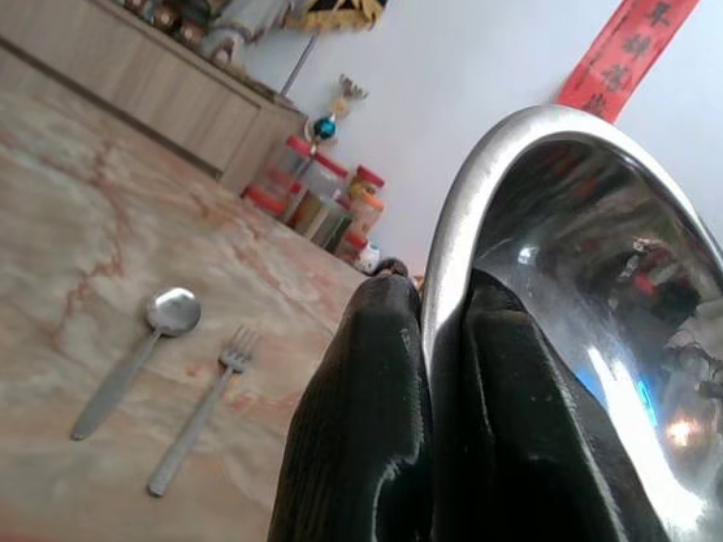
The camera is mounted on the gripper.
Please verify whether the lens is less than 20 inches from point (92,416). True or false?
True
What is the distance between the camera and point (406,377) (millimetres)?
~65 millimetres
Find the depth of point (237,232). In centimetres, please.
~74.9 centimetres
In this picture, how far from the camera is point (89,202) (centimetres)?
~55.3 centimetres
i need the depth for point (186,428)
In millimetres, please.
~332 millimetres
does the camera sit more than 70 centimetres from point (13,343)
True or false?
False
